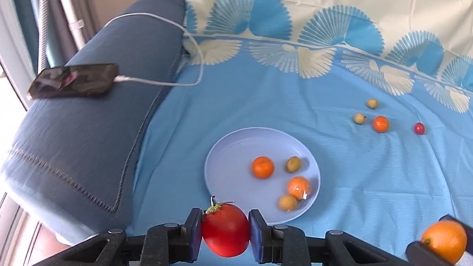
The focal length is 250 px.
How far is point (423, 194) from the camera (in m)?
0.400
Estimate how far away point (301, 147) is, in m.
0.452
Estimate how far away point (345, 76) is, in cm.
62.0
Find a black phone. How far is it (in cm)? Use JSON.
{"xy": [80, 80], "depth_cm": 34.4}
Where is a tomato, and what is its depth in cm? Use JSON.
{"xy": [225, 226], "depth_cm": 13.3}
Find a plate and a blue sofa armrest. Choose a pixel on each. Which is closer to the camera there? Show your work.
Plate: at (229, 177), depth: about 42.6 cm
Blue sofa armrest: at (68, 167), depth: about 28.1 cm
Depths: 28.1 < 42.6
Answer: blue sofa armrest
